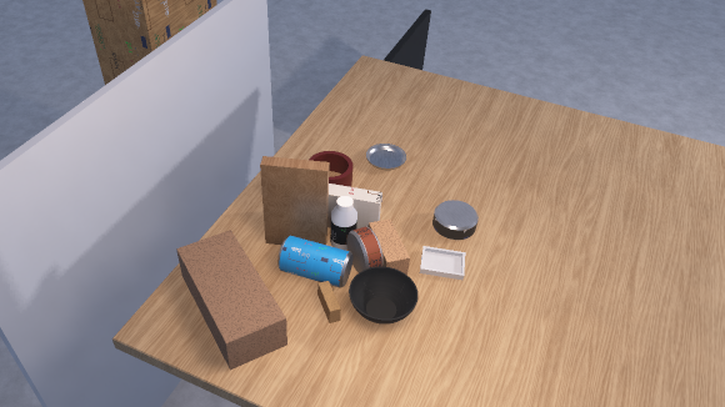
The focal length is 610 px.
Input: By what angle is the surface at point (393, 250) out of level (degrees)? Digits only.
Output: 0
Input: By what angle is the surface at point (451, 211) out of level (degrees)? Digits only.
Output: 0
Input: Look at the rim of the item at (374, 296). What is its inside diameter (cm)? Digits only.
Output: 11.1
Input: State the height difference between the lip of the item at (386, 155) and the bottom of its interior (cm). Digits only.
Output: 1.2
